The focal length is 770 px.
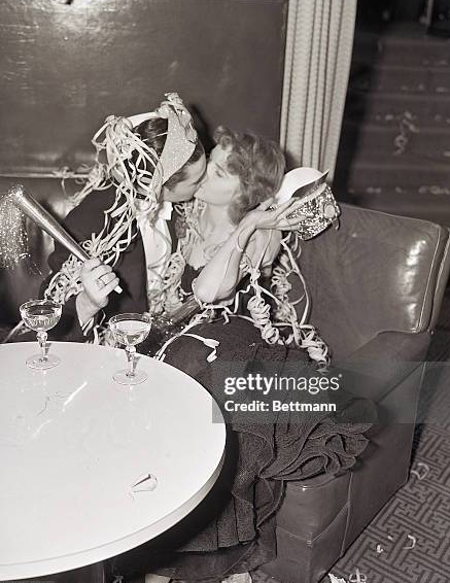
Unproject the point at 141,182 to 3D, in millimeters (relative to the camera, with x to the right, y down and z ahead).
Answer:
(-221, -288, 2054)

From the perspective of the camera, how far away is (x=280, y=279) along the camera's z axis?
2308 millimetres

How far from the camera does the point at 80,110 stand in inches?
103

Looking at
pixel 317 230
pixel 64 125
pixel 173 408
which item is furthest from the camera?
pixel 64 125

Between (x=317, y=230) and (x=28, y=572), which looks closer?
(x=28, y=572)

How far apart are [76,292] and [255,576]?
89 cm

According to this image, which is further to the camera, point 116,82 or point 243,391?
point 116,82

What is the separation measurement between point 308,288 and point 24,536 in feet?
4.35

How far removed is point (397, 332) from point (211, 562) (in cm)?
78

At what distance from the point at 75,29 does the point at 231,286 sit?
1076 millimetres

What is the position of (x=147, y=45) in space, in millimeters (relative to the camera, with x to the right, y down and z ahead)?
(-258, -819, 2580)

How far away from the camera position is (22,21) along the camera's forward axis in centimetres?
250

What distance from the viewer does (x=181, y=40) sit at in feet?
8.50

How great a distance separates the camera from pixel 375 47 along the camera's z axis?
6.43m

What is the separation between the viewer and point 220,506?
1810 mm

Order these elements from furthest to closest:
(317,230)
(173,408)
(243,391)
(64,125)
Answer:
(64,125) → (317,230) → (243,391) → (173,408)

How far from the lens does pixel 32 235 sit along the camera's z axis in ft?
7.47

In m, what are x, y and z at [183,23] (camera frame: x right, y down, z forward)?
(-0.14, -0.89, 2.57)

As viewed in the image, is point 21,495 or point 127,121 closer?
point 21,495

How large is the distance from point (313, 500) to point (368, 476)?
0.29 metres

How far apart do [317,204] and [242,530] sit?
3.01 ft

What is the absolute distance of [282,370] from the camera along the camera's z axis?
1932 mm

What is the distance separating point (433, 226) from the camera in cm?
210
